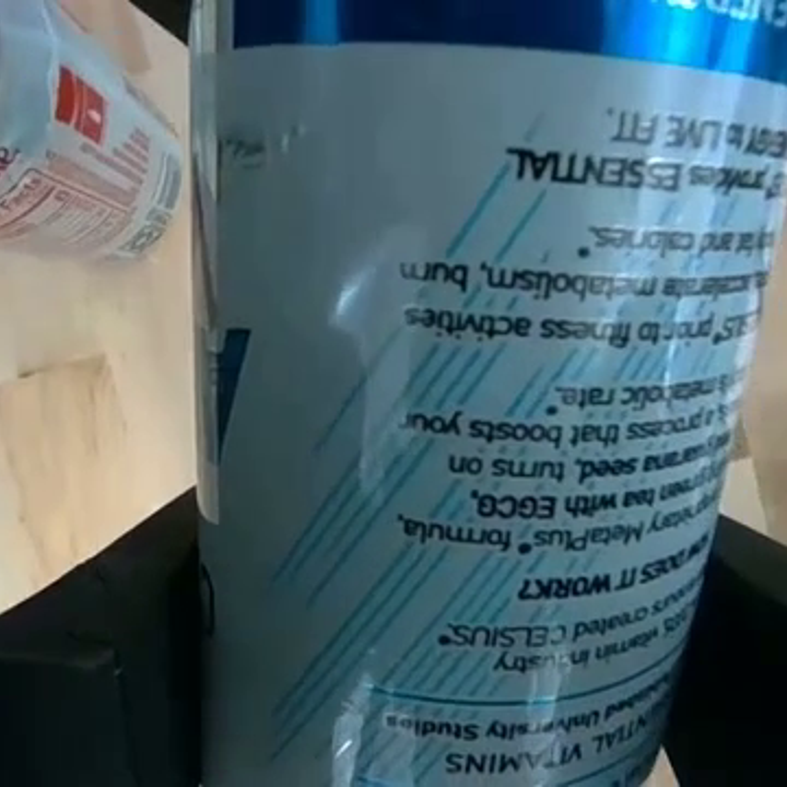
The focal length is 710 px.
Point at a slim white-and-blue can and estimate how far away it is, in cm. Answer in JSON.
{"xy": [495, 167], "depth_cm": 5.1}
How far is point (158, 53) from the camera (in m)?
0.252
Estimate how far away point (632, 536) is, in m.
0.060
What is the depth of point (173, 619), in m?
0.068
